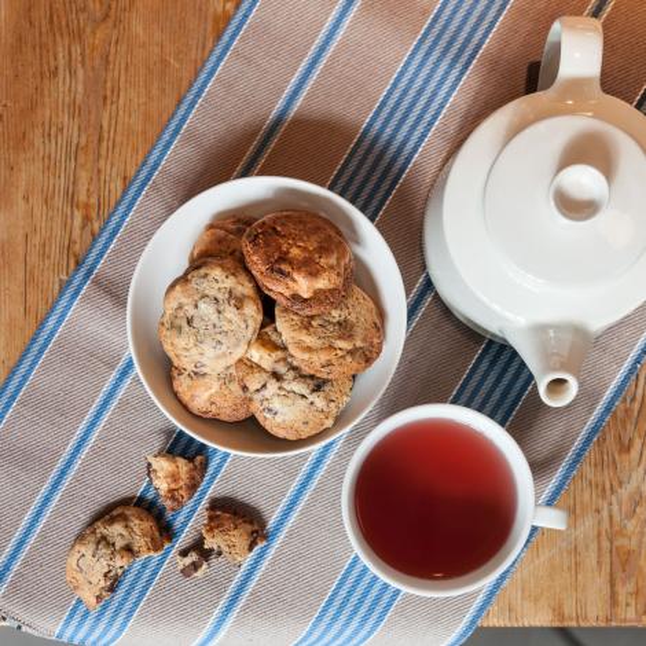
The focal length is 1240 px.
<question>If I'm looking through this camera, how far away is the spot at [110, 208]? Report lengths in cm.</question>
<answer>73.2 centimetres</answer>
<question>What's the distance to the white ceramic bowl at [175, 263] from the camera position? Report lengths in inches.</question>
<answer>27.1 inches</answer>
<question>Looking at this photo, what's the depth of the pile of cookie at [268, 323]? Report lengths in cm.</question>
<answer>66.6 centimetres</answer>
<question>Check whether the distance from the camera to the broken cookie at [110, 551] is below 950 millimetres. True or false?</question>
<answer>True</answer>
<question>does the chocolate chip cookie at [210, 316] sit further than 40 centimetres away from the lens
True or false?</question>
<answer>True</answer>
